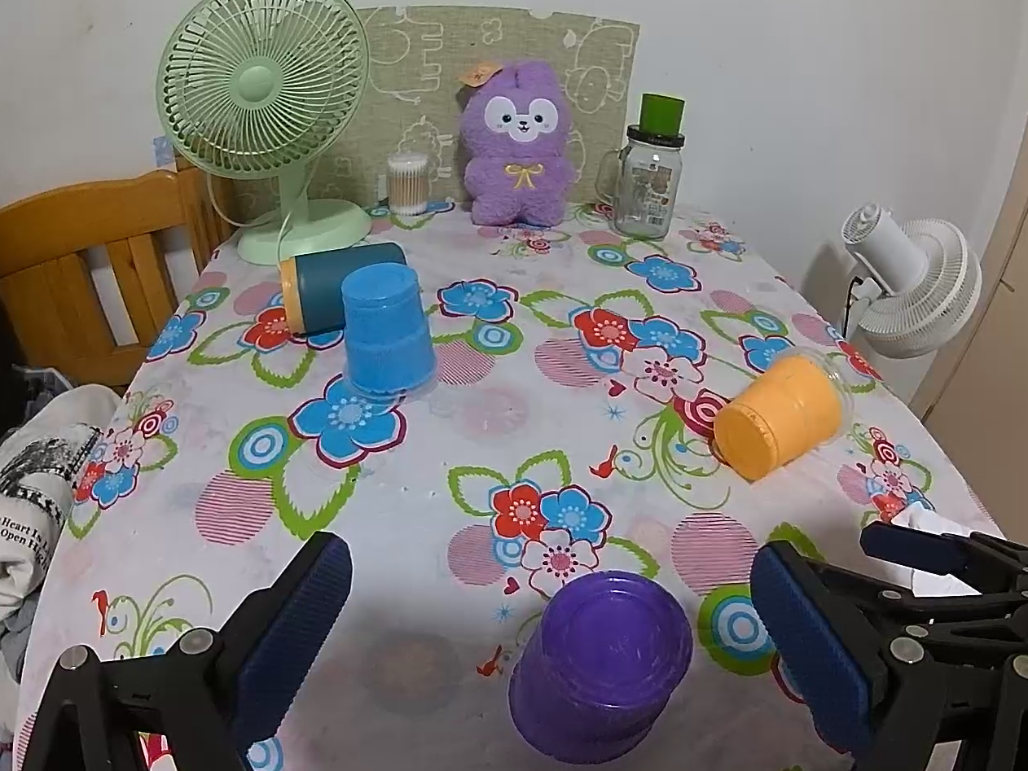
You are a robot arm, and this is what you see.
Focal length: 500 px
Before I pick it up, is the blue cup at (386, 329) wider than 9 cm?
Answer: No.
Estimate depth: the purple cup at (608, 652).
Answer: 14.7 cm.
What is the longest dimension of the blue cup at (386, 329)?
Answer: 9.3 cm.
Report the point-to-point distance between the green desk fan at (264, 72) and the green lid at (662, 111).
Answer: 44.0 cm.
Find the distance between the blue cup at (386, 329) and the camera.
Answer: 31.5 cm.
